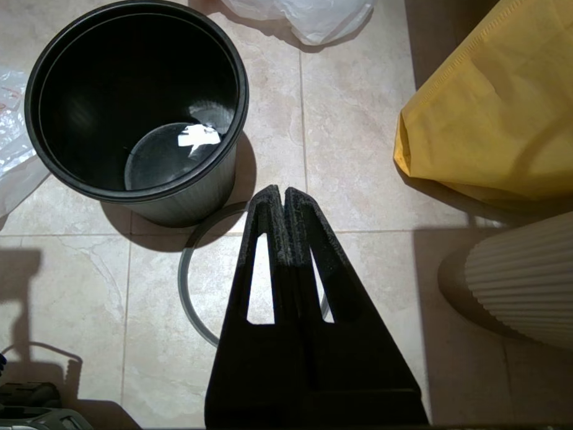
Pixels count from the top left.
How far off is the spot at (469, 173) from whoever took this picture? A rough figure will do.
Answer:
Approximately 592 mm.
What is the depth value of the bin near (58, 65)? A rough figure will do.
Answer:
Approximately 462 mm.
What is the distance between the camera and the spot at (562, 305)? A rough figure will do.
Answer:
Approximately 439 mm.
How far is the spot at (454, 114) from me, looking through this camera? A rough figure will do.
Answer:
Approximately 572 mm.
